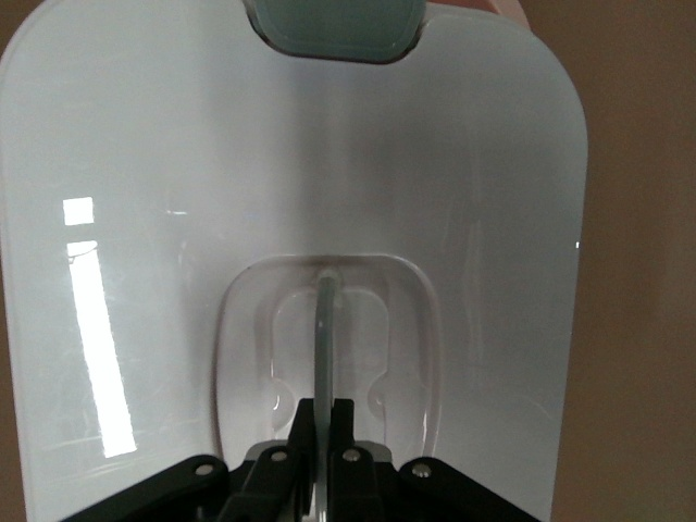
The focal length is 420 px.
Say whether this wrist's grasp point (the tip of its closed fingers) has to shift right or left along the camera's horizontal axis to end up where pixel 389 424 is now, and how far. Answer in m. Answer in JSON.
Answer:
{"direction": "right", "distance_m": 0.030}

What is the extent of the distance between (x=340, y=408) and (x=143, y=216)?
0.377 ft

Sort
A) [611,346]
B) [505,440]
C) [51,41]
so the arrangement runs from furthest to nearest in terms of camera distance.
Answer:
[611,346] > [505,440] > [51,41]

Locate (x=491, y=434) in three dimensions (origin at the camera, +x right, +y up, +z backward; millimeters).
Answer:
(78, -94, -234)

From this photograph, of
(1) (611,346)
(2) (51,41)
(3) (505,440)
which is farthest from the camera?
(1) (611,346)

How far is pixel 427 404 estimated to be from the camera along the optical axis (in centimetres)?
22.1

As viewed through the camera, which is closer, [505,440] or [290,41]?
[290,41]

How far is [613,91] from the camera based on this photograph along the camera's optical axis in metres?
0.33

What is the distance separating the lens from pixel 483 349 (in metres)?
0.22

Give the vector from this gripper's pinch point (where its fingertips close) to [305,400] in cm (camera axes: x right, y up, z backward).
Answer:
(-0.7, 1.2, 0.7)

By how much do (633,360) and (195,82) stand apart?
16.01 inches

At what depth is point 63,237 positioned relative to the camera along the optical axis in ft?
0.56

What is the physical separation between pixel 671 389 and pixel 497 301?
0.944 ft

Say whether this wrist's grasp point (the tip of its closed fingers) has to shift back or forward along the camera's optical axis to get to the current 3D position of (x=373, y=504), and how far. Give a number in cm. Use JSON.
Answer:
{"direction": "back", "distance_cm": 7.3}

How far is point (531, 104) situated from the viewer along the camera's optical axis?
20.3cm

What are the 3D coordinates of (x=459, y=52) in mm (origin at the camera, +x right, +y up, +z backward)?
(49, 97, -190)

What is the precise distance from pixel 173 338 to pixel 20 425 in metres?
0.07

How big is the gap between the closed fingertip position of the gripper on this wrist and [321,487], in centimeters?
3.0

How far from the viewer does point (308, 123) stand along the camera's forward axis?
0.18 meters

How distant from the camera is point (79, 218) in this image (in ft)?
0.56

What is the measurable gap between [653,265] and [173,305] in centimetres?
38.2

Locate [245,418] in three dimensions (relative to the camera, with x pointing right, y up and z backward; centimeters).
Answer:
(-5.1, -7.3, -20.0)

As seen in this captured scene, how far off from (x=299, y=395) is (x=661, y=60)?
1.248 ft

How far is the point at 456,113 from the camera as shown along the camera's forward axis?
0.20 meters

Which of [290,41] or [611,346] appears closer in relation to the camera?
[290,41]

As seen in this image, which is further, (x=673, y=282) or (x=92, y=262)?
(x=673, y=282)

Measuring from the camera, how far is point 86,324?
17.8 centimetres
